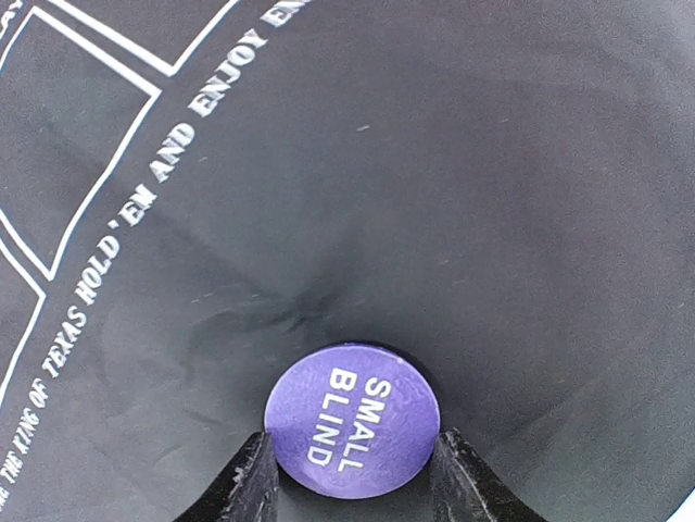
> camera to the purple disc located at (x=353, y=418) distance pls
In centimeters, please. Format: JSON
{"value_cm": 8.6}
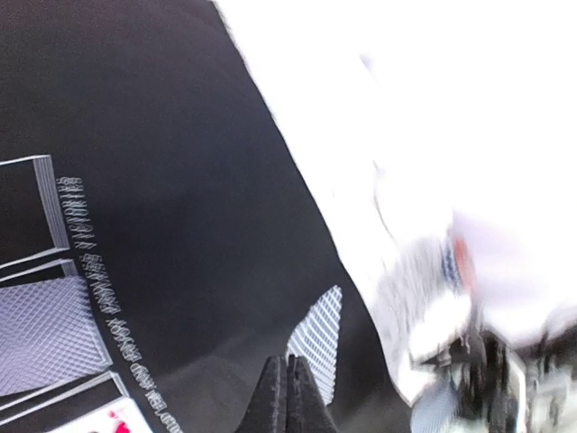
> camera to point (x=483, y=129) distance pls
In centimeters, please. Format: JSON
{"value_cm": 59.9}
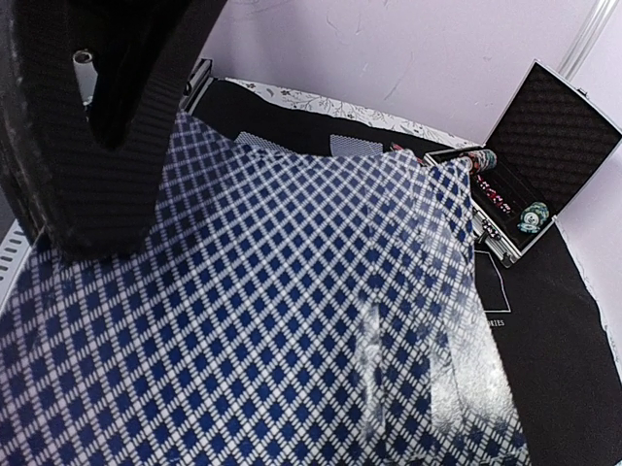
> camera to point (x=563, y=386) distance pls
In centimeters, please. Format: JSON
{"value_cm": 30.6}
